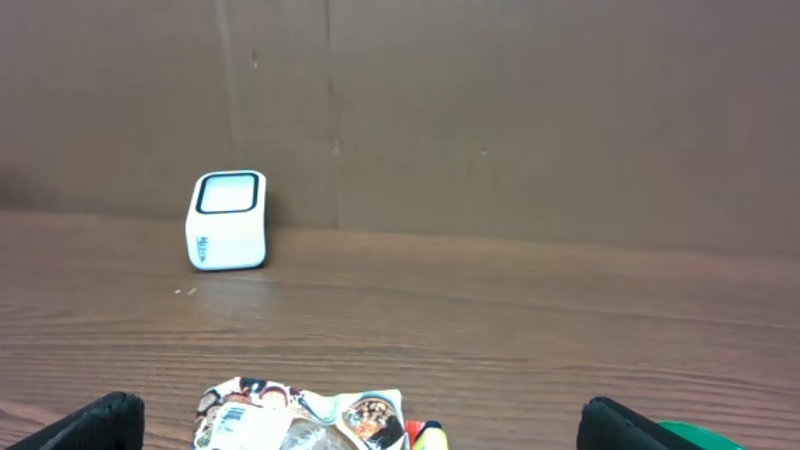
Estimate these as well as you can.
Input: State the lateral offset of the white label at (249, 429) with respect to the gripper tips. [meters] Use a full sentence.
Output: With respect to the gripper tips, the lateral displacement of the white label at (249, 429) is 0.071m to the left.
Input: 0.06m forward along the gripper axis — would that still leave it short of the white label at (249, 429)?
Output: Yes.
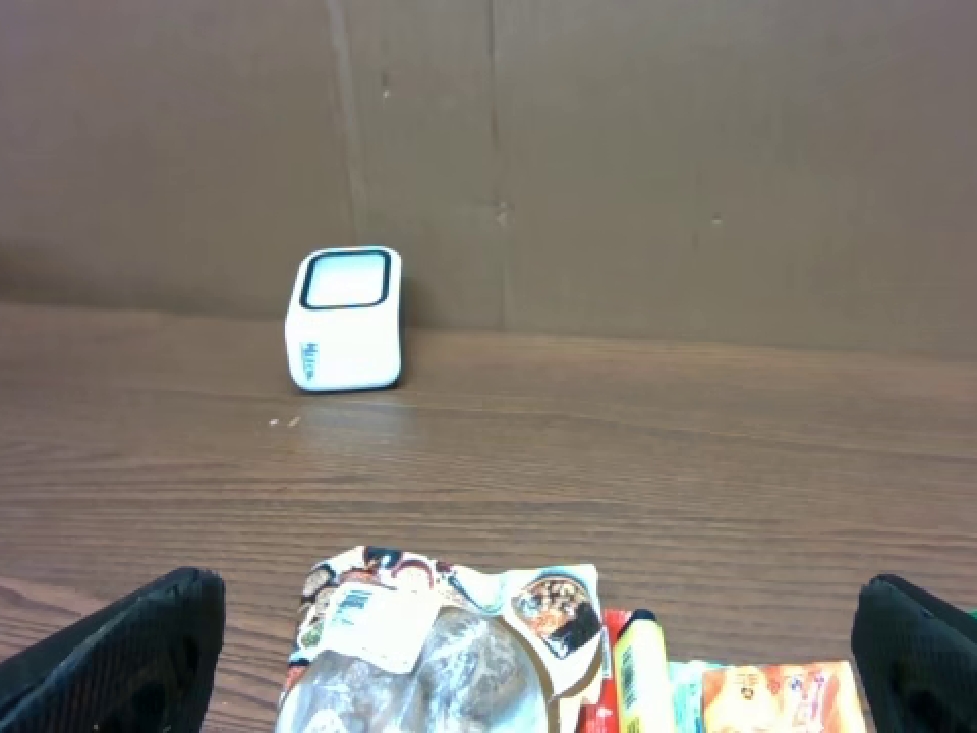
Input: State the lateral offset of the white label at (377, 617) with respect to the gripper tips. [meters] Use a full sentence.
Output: With respect to the gripper tips, the lateral displacement of the white label at (377, 617) is 0.072m to the left.
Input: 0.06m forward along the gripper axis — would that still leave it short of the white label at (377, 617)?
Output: Yes.
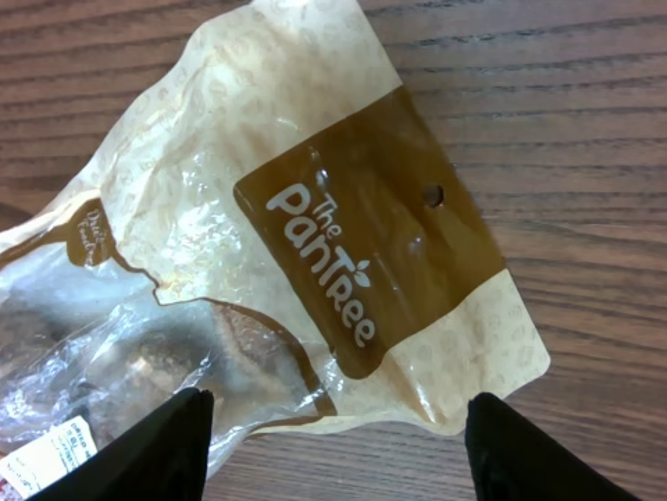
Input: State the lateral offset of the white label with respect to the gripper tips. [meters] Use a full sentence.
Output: With respect to the gripper tips, the lateral displacement of the white label is 0.109m to the left.
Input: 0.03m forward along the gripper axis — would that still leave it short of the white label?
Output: Yes.
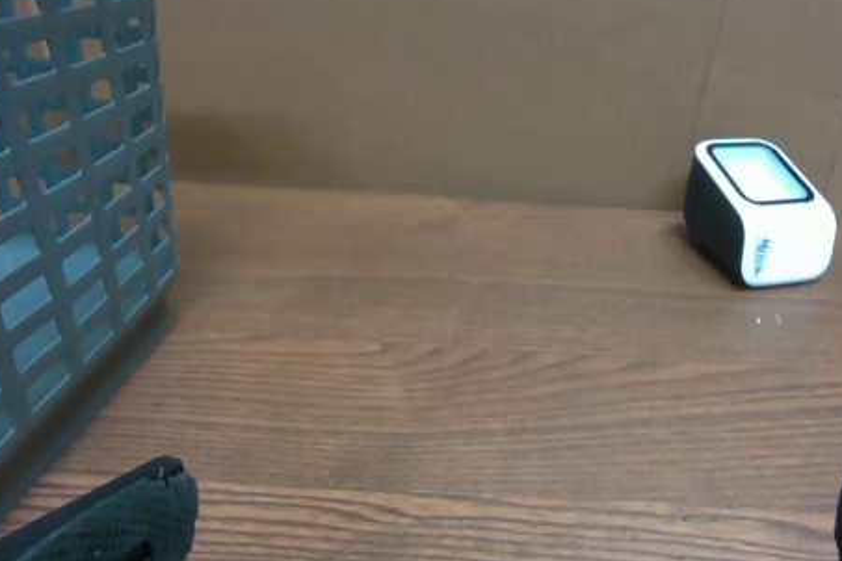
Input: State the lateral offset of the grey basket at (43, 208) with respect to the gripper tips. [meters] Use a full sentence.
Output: With respect to the gripper tips, the lateral displacement of the grey basket is 0.198m to the left.
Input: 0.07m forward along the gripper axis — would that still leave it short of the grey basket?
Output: Yes.
